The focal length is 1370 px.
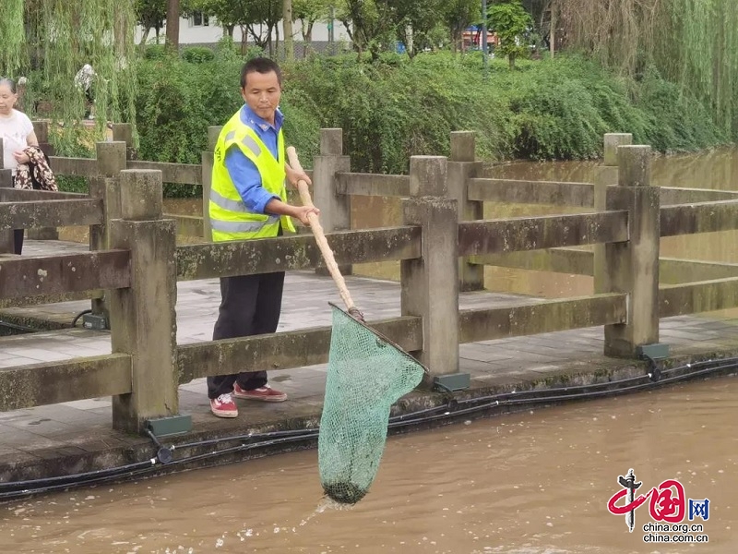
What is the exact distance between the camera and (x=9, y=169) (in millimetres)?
10867

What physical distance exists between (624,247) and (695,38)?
2832 centimetres

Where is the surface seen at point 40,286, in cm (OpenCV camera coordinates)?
(-153, 5, 636)

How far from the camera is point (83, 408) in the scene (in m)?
7.36

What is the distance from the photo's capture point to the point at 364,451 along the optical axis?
591 cm

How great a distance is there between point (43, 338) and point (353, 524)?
13.6 feet

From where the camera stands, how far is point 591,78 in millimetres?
37656

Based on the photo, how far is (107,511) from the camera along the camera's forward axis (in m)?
6.08

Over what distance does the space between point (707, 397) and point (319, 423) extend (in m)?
2.61

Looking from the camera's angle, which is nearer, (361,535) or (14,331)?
(361,535)

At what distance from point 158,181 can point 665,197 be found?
4778mm

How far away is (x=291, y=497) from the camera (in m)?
6.31

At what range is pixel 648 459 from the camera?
22.9ft

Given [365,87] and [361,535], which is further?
[365,87]

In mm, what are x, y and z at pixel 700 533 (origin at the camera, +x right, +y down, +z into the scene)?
(1389, 1072, 5734)

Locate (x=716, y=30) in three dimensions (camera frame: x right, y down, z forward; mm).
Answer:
(9012, -6379, 35531)

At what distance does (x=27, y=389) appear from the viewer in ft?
20.5

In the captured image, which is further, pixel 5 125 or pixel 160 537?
pixel 5 125

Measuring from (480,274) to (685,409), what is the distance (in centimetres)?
355

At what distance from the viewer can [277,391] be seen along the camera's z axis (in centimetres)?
753

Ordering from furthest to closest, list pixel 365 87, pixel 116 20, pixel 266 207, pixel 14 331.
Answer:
pixel 365 87
pixel 116 20
pixel 14 331
pixel 266 207

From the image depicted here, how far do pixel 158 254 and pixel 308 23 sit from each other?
50.6 m

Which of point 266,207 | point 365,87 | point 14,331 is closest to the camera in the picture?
point 266,207
